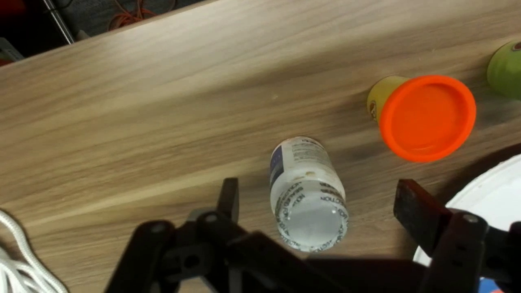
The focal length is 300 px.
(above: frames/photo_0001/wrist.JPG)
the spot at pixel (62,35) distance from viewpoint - 45 inches
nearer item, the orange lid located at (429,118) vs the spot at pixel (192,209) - The orange lid located at (429,118)
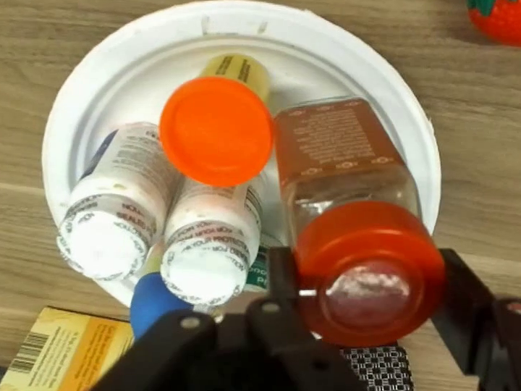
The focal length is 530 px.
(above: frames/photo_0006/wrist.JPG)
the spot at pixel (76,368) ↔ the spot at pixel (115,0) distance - 9 inches
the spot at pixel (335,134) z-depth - 7 inches
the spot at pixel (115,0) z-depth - 10 inches
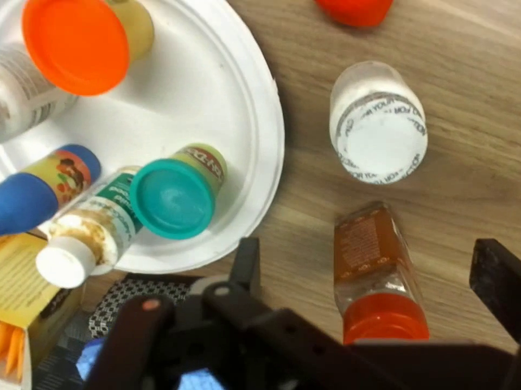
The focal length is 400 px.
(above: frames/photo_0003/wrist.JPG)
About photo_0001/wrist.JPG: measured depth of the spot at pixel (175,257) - 4 inches
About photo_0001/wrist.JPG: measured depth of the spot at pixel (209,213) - 5 inches
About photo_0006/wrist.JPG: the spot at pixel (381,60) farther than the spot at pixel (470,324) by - 5 inches
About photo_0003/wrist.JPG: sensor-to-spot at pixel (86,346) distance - 11 inches
